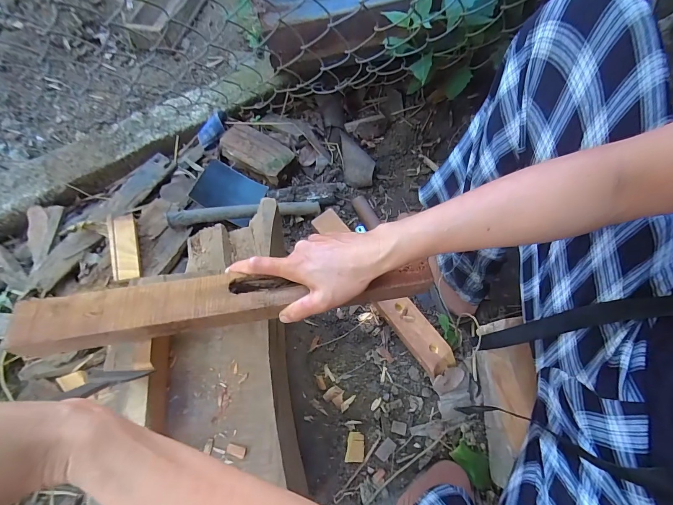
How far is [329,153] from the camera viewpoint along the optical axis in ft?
2.37

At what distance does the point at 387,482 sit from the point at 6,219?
2.702ft

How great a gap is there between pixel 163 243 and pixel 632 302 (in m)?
0.65

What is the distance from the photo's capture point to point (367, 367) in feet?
1.81

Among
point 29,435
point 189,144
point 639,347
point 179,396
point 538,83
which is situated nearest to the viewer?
point 29,435

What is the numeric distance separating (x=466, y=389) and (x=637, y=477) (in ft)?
0.93

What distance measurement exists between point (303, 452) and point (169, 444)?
36.1 cm

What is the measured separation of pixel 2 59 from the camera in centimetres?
87.5

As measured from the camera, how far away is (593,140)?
1.032 feet

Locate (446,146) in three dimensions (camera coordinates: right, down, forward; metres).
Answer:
(0.256, -0.245, 0.755)

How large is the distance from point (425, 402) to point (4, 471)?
1.732 feet

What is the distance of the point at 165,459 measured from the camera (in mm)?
190

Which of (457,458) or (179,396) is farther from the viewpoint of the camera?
(457,458)

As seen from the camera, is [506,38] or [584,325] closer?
[584,325]

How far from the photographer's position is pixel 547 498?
28.2 centimetres

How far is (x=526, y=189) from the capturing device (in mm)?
277

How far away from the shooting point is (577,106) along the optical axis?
311mm

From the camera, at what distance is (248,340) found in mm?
397

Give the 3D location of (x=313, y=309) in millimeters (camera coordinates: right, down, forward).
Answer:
(-23, 58, 318)

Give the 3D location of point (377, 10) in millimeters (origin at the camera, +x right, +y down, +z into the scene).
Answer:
(73, -425, 580)

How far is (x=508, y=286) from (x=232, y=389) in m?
0.53

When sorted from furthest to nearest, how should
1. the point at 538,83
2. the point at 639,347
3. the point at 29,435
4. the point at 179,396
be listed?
the point at 179,396
the point at 538,83
the point at 639,347
the point at 29,435

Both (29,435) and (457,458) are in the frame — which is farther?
(457,458)
